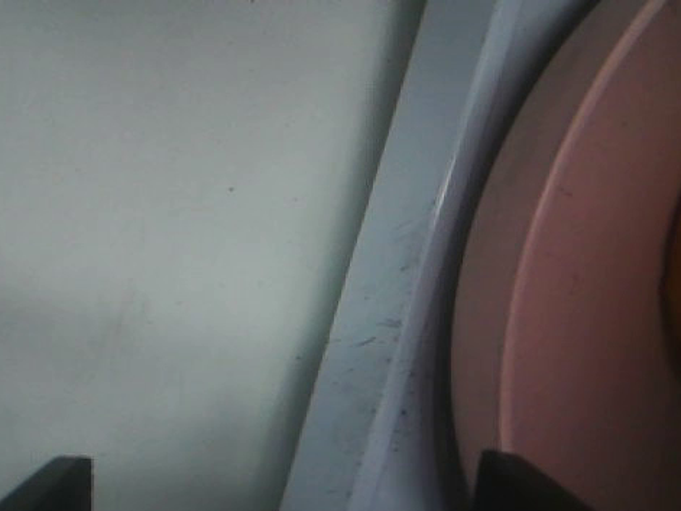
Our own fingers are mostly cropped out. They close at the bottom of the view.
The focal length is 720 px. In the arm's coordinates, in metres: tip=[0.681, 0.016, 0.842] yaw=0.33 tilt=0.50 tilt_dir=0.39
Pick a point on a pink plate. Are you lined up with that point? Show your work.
Pink plate: pixel (567, 382)
Where the gripper would land: (120, 340)
Offset right in the image ≈ 0.118 m
Offset up in the image ≈ -0.017 m
Image right, in the arm's axes = (cos(yaw), sin(yaw)) = (cos(0.33), sin(0.33)) = (0.946, 0.324)
Image up, in the arm's axes = (-sin(yaw), cos(yaw)) = (-0.324, 0.946)
Move = offset right × image right + offset up × image up = 0.118 × (0.946, 0.324) + (-0.017) × (-0.324, 0.946) = (0.117, 0.022) m
Goal = tip + move = (0.681, 0.016) + (0.117, 0.022) = (0.798, 0.038) m
Distance to move = √(0.117² + 0.022²) = 0.119 m
Lined up (within 0.02 m)? 0.119 ≥ 0.02, so no
